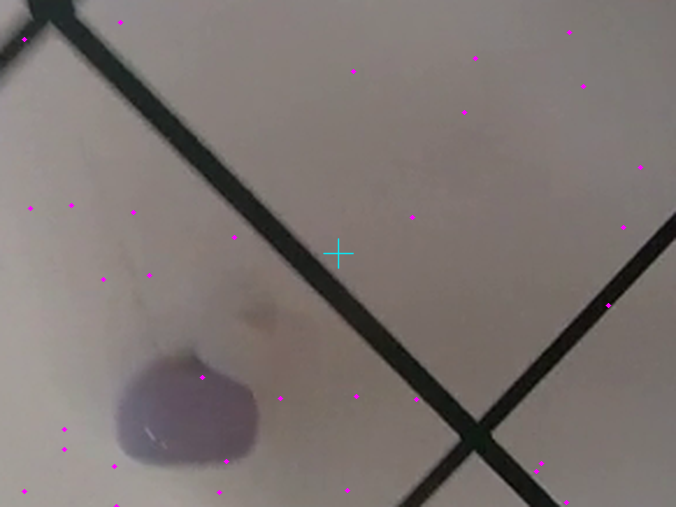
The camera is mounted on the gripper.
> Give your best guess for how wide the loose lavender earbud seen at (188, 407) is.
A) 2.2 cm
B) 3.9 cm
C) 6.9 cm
A)
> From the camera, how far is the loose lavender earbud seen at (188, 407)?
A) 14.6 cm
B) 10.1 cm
A)
